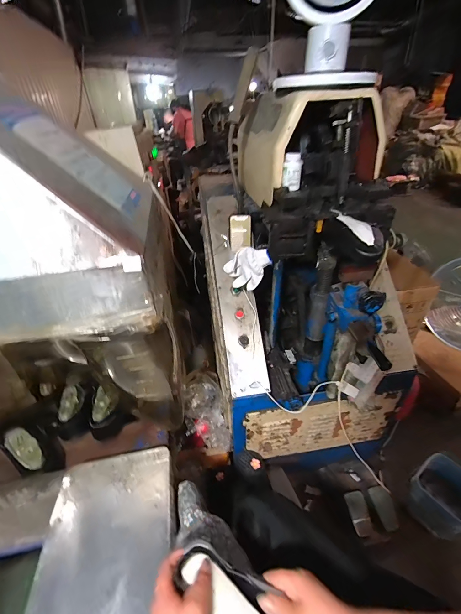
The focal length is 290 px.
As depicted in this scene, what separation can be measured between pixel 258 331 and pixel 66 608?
2.448 feet

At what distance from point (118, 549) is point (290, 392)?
61.7 centimetres

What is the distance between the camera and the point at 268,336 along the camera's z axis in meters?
1.075

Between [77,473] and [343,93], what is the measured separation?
1076mm

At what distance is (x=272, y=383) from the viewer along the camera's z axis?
1.009 m

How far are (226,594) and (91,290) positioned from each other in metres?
0.506

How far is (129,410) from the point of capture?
0.784 m

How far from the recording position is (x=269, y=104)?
856 mm

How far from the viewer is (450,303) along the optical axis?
1.588 meters

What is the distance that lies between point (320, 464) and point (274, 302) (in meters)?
0.886

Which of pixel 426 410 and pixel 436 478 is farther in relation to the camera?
pixel 426 410

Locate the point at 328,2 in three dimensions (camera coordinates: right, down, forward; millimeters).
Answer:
(227, -709, 670)

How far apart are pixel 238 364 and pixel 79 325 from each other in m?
0.518

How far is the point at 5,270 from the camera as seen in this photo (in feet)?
1.582

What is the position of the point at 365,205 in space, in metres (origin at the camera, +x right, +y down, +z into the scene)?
(0.362, -0.272, 0.773)

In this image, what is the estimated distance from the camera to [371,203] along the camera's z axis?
81.2 cm

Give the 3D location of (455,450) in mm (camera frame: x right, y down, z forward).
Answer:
(1083, 695, 1391)

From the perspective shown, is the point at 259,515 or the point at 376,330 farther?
the point at 376,330

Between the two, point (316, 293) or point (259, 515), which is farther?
point (316, 293)

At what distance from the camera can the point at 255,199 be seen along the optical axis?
1.026 m

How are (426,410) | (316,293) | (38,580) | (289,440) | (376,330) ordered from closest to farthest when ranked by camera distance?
(38,580) → (376,330) → (316,293) → (289,440) → (426,410)

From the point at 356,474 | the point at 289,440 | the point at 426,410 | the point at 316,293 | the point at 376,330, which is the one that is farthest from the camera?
the point at 426,410

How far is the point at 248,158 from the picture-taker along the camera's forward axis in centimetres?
106.6
